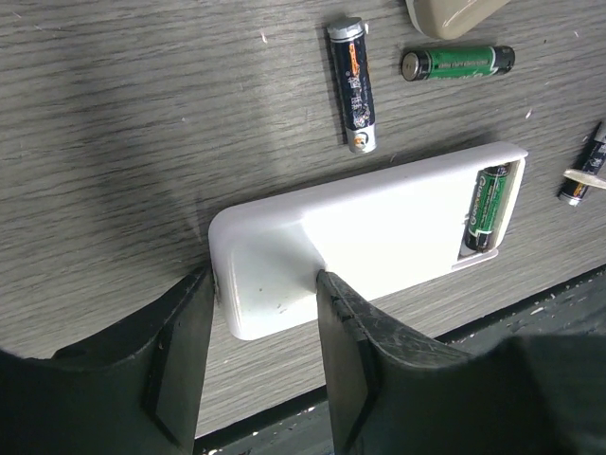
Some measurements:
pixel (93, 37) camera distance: 3.8 inches
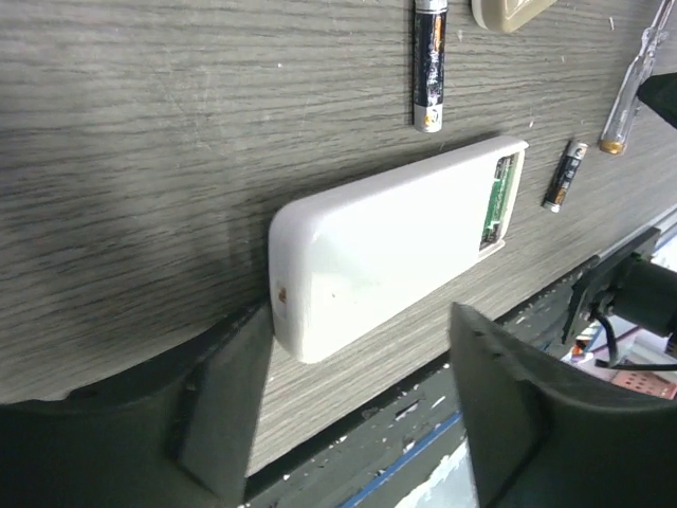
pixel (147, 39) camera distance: 3.9 inches
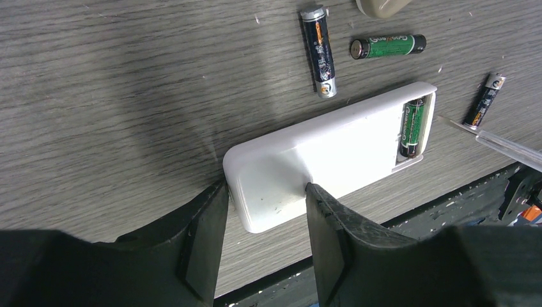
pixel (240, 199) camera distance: 5.4 inches
